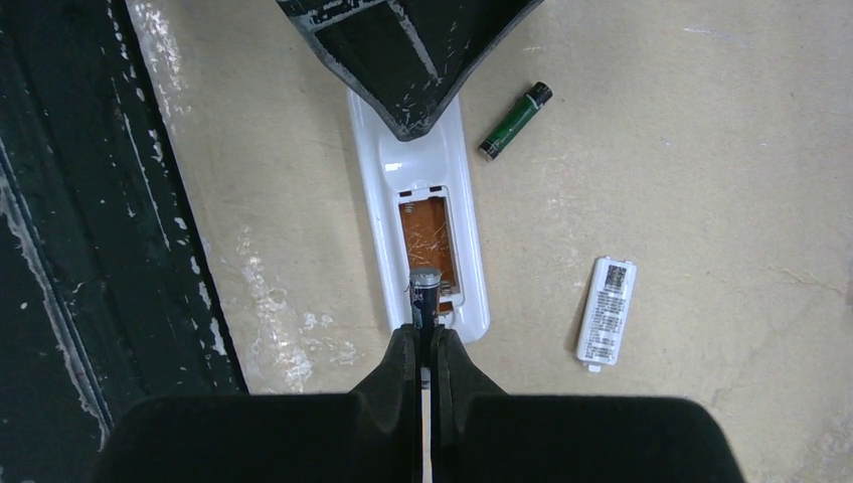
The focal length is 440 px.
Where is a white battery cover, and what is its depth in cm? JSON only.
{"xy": [606, 312], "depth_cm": 23.3}
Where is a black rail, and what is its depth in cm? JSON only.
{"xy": [80, 201], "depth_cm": 19.0}
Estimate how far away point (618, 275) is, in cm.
23.3
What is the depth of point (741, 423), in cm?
26.5
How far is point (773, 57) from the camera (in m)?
0.228
